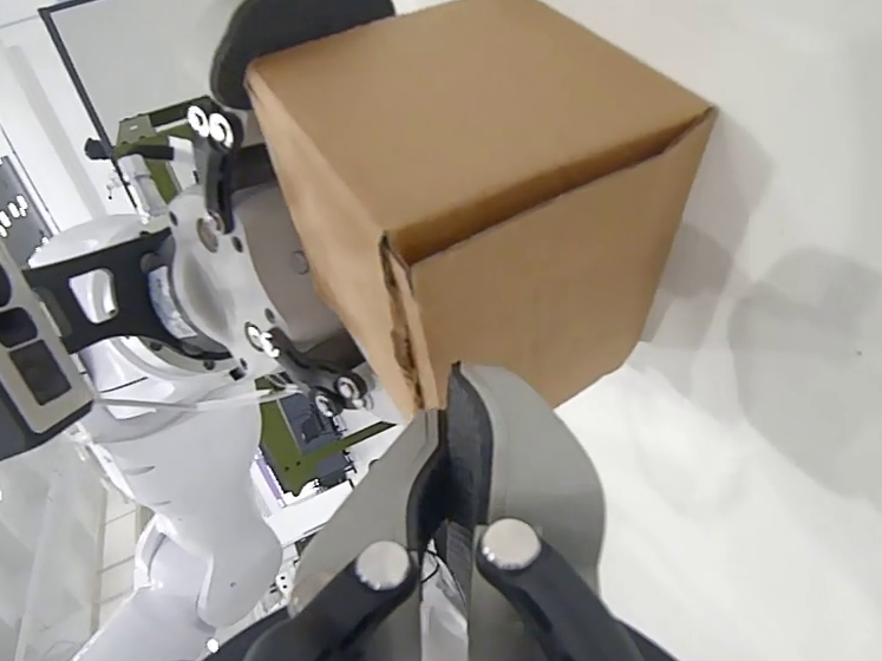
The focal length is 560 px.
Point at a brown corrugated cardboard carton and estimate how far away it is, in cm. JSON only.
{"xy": [487, 177], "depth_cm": 11.0}
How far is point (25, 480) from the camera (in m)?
5.729
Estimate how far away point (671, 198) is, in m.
0.138
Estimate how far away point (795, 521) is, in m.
0.161
